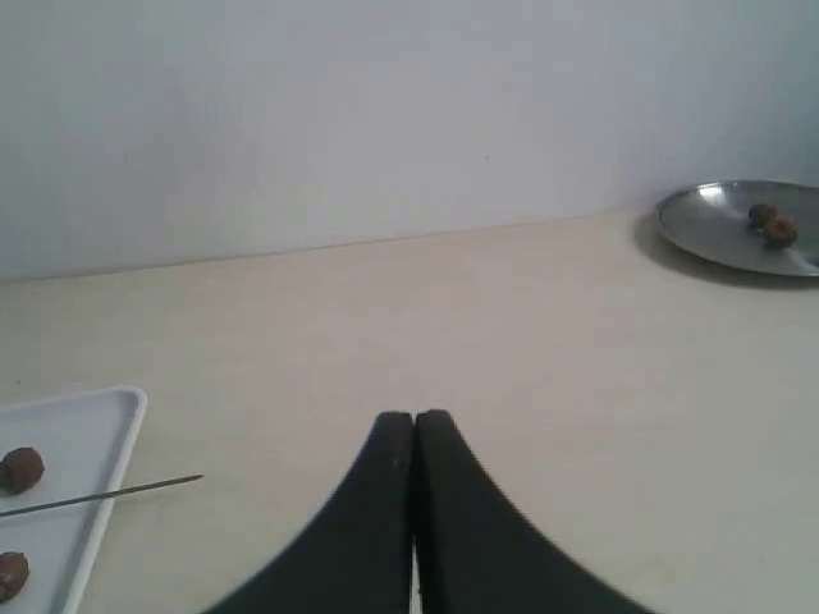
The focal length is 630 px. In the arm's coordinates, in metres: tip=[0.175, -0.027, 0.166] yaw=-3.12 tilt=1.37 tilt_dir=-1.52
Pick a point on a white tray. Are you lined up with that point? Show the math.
White tray: pixel (83, 434)
Spot straight below the gripper: below the picture
Error right in the picture ~ -0.252 m
Error up in the picture ~ 0.242 m
Picture right, in the arm's axes = (cos(yaw), sin(yaw)) = (cos(-3.12), sin(-3.12)) = (-1.000, -0.022)
Picture up, in the arm's axes = (-sin(yaw), cos(yaw)) = (0.022, -1.000)
Move = error right * picture right + error up * picture up = -0.252 * (-1.000, -0.022) + 0.242 * (0.022, -1.000) = (0.257, -0.236) m
New position = tip + move = (0.175, -0.027) + (0.257, -0.236) = (0.432, -0.263) m
Distance to move = sqrt(0.257**2 + (-0.236)**2) = 0.349 m
Lined up (within 0.02 m)? 0.349 >= 0.02, so no
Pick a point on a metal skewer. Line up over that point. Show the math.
Metal skewer: pixel (188, 479)
Spot straight below the gripper: below the picture
Error right in the picture ~ -0.162 m
Error up in the picture ~ 0.193 m
Picture right, in the arm's axes = (cos(yaw), sin(yaw)) = (cos(-3.12), sin(-3.12)) = (-1.000, -0.022)
Picture up, in the arm's axes = (-sin(yaw), cos(yaw)) = (0.022, -1.000)
Move = error right * picture right + error up * picture up = -0.162 * (-1.000, -0.022) + 0.193 * (0.022, -1.000) = (0.166, -0.189) m
New position = tip + move = (0.175, -0.027) + (0.166, -0.189) = (0.341, -0.216) m
Distance to move = sqrt(0.166**2 + (-0.189)**2) = 0.252 m
Lined up before the move (within 0.02 m)? 0.252 >= 0.02, so no
